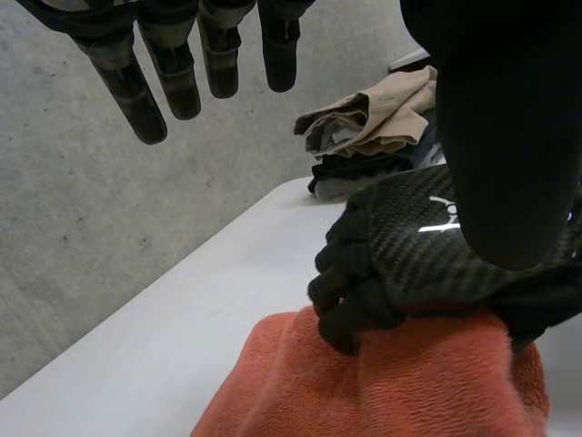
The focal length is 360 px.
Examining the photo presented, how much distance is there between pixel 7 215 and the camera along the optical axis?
518 millimetres

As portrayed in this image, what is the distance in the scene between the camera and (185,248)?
749 mm

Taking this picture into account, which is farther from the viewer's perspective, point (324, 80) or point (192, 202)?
point (324, 80)

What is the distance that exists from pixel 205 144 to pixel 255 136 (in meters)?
0.168

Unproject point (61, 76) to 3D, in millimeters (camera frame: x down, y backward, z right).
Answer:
(-239, -585, -382)

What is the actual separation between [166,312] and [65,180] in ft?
0.911

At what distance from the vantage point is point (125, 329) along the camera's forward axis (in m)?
0.542

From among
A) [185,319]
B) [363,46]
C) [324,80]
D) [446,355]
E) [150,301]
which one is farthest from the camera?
[363,46]

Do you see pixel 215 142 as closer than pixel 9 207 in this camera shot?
No

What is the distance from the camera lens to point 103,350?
1.667ft

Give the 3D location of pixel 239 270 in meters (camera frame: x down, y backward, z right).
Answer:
(0.078, -0.570, -0.083)

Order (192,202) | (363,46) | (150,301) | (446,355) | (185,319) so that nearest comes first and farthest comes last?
(446,355), (185,319), (150,301), (192,202), (363,46)

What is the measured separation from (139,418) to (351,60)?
134.7 centimetres

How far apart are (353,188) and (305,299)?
11.07 inches

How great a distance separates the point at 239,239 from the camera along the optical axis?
2.306ft

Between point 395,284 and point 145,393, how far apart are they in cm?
33.2

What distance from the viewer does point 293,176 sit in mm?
1045

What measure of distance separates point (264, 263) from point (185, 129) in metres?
0.385

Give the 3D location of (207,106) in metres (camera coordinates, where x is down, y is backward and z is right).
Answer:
(-0.265, -0.818, -0.193)

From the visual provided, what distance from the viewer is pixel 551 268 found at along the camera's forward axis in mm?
146

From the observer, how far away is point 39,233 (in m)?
0.547

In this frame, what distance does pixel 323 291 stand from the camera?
195mm

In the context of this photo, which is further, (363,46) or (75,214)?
(363,46)
